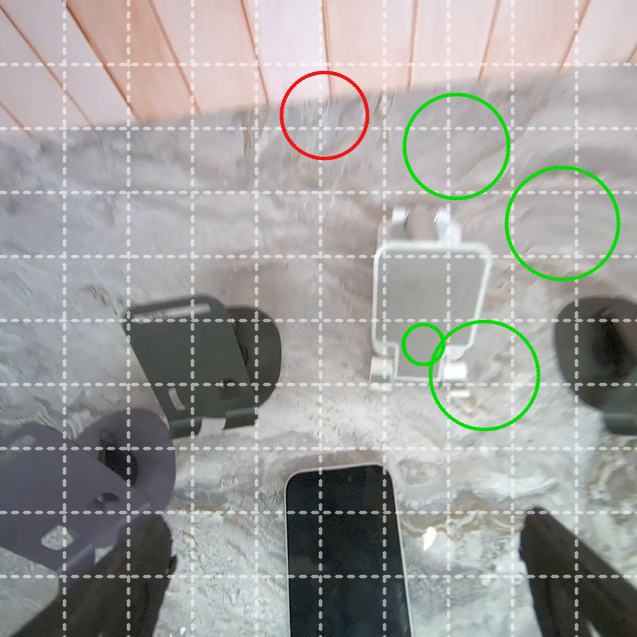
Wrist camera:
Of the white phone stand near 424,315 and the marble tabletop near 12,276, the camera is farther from the marble tabletop.
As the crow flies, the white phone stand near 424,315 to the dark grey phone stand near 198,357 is 0.139m.
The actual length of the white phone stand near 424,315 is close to 0.126m.
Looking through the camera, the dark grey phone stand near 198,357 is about 0.210m away.
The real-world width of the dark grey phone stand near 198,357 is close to 0.093m.
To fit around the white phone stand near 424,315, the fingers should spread 0.068m.
